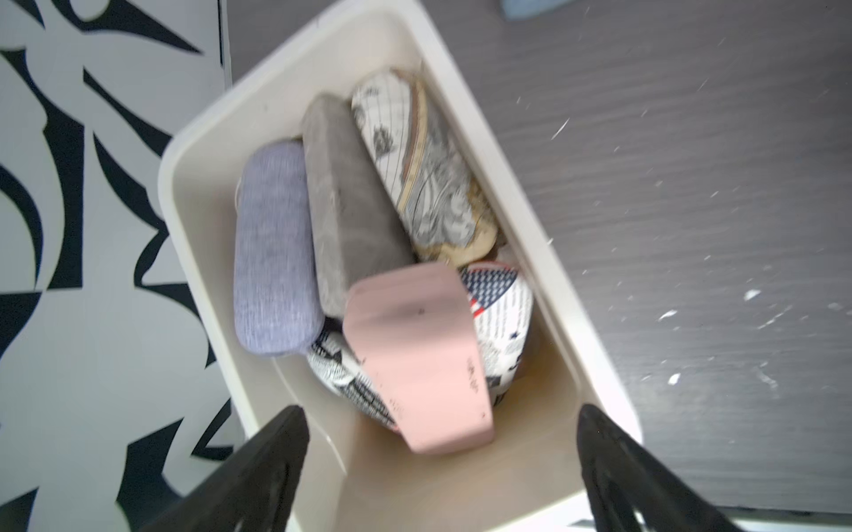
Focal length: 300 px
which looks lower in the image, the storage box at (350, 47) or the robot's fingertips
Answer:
the robot's fingertips
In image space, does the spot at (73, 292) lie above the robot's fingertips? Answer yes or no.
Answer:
yes
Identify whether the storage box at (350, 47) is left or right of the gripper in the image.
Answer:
left
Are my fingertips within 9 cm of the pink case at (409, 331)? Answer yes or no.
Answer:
yes
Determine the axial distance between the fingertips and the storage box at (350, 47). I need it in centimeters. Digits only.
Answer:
17.6
